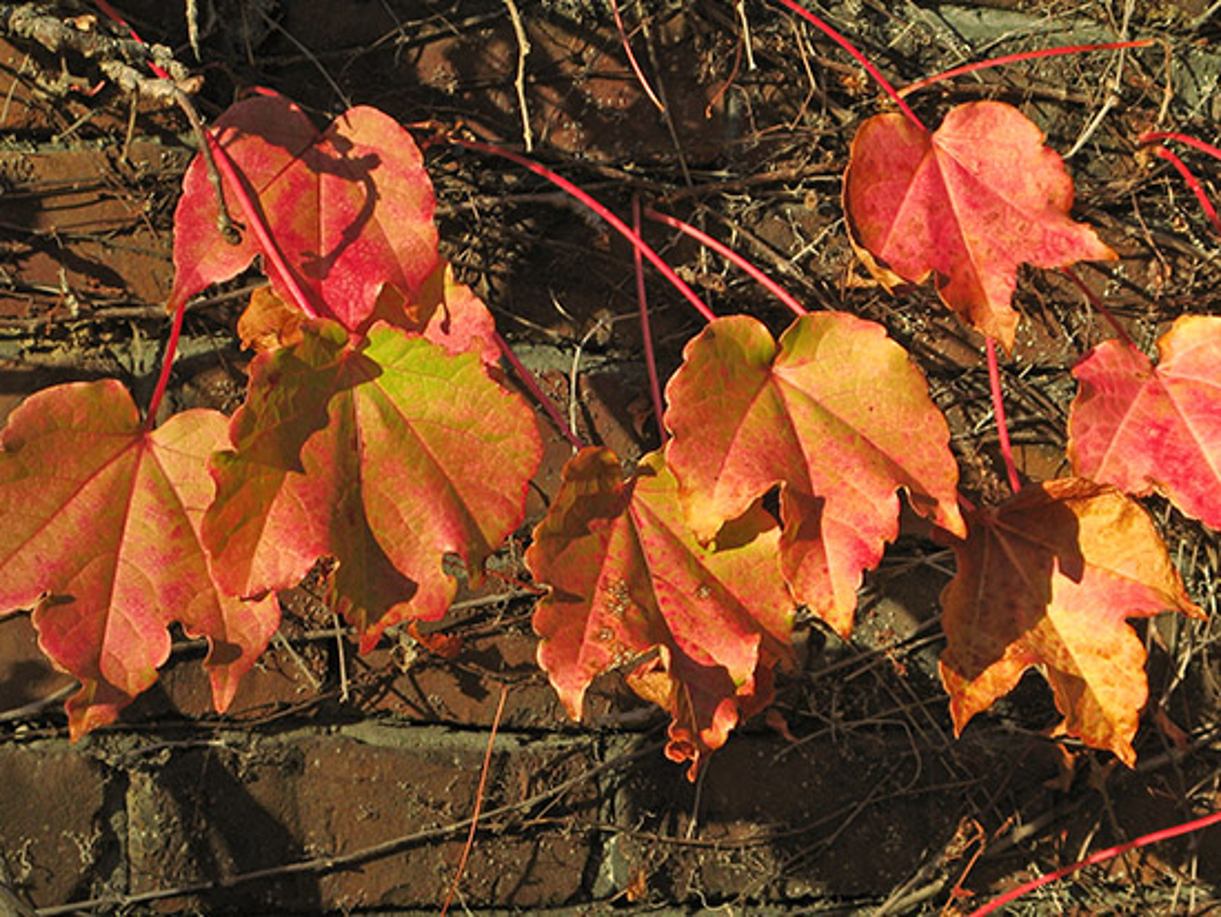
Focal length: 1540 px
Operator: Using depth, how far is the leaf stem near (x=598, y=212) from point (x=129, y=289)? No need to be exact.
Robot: 220 mm
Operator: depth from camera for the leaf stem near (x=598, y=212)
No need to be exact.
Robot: 712 mm
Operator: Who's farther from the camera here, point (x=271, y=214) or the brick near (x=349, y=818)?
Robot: the brick near (x=349, y=818)
